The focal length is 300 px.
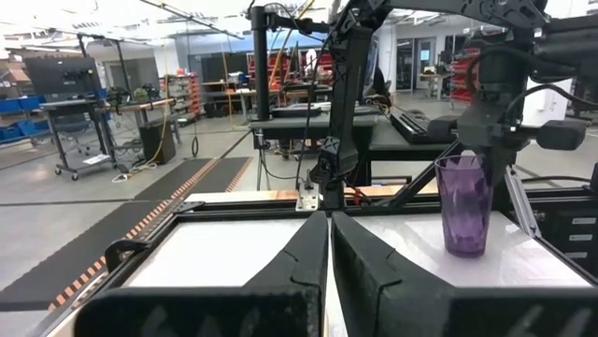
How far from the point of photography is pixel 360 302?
0.071 m

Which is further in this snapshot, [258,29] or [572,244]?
[258,29]

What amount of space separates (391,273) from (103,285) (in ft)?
1.884

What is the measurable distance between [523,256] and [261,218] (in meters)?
0.510

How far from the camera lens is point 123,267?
54.3cm

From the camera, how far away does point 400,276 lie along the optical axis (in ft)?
0.202

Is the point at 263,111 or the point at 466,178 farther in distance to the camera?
the point at 263,111

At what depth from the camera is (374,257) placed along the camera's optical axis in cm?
7.0

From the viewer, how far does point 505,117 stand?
391 millimetres

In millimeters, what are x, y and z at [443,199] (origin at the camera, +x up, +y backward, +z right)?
(-48, -514, 242)

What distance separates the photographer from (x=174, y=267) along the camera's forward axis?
0.553m

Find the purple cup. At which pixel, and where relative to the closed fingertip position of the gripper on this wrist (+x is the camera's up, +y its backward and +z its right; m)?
(464,202), offset (-0.031, -0.378, 0.254)

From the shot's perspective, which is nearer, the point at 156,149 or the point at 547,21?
the point at 547,21

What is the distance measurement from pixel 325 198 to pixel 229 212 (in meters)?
0.235

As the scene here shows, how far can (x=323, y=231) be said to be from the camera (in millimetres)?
85

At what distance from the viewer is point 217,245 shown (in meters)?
0.611

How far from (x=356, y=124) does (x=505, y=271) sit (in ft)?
2.137

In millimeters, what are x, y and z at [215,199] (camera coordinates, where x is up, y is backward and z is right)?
(-75, -808, -231)
